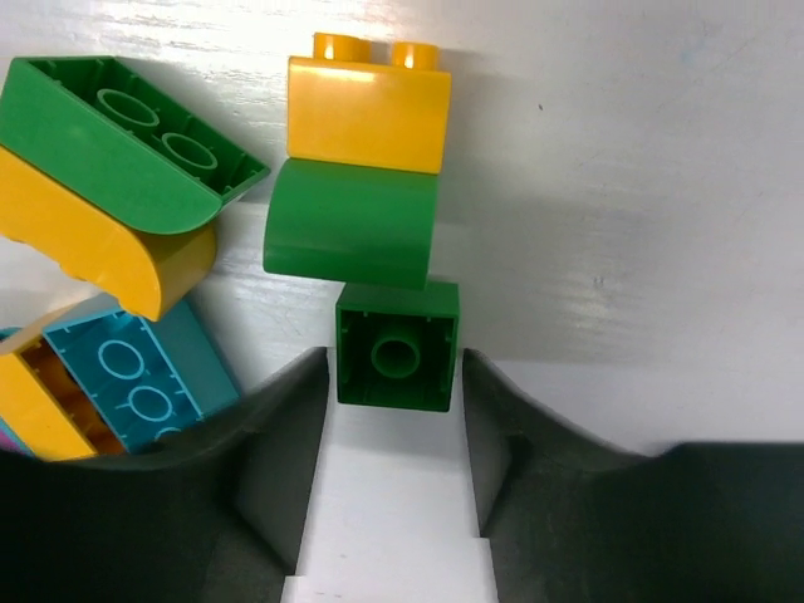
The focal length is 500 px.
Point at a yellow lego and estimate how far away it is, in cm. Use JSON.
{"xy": [358, 112], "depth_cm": 9.5}
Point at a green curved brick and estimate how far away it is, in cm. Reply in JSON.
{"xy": [102, 131], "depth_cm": 10.0}
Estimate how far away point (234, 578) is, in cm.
7.6
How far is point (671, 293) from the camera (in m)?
0.141
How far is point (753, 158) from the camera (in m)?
0.124
